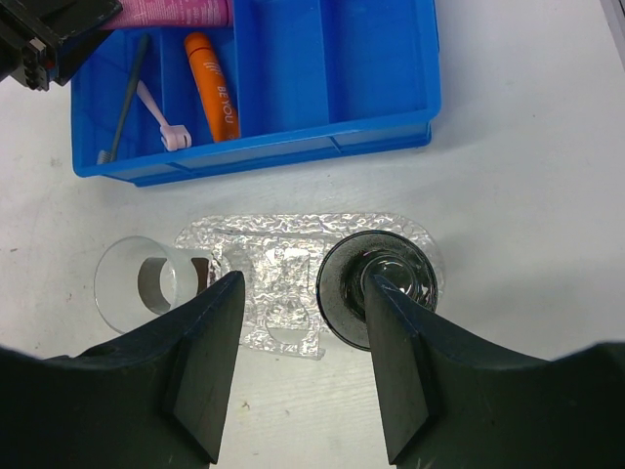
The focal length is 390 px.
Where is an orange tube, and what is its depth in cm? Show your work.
Location: (222, 116)
Endpoints: (198, 91), (225, 82)
Size in pixels = √((225 − 198)² + (91 − 82)²) = 28 px
True size ≈ 2.9 cm
Depth = focal length × true size ÷ size in pixels = 390 × 2.9 ÷ 28 = 40.4 cm
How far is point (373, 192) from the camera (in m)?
0.38
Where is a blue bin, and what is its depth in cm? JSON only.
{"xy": [333, 78], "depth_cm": 37.0}
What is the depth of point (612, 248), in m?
0.32
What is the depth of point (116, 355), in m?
0.07
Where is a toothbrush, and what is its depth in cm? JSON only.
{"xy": [177, 137], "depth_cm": 33.4}
